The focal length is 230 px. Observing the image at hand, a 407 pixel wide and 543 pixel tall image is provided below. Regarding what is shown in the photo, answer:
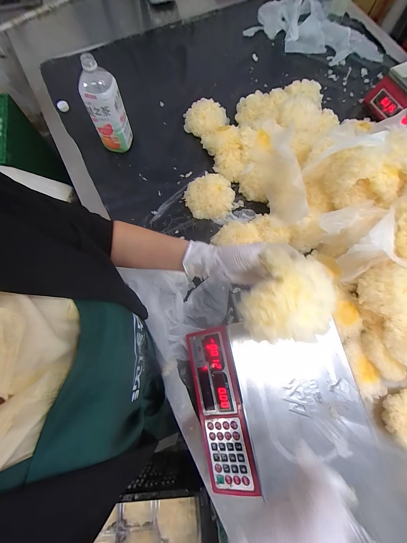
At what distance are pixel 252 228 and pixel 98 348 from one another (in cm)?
44.5

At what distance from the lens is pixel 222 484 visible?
42.7cm

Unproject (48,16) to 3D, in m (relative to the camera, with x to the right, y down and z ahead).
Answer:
(-0.664, -1.093, 0.992)

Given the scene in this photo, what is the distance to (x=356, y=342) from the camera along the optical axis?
515mm

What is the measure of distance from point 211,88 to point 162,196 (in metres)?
0.458

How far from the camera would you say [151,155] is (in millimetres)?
717

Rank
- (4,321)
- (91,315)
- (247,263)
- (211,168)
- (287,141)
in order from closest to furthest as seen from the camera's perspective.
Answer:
(4,321)
(91,315)
(247,263)
(287,141)
(211,168)

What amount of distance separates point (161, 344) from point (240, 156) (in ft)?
1.811

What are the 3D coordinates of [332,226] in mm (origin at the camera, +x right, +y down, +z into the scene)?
(277, -96, 488)

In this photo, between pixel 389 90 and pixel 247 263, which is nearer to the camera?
pixel 247 263

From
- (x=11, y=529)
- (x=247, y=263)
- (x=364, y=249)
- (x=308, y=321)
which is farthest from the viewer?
(x=11, y=529)

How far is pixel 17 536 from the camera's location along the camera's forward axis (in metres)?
1.138

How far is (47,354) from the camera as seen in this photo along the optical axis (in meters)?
0.211

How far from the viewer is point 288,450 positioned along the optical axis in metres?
0.392

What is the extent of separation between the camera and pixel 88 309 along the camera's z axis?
0.240 metres

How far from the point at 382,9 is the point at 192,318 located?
8.425 ft

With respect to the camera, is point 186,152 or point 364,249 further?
point 186,152

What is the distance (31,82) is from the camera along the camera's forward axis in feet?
2.806

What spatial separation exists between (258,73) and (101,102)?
597 mm

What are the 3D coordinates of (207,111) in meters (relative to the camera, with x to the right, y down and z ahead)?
(0.011, -0.479, 0.689)

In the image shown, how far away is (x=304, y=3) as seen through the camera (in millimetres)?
850

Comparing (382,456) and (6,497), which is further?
(6,497)

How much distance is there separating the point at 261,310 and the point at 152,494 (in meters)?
0.500
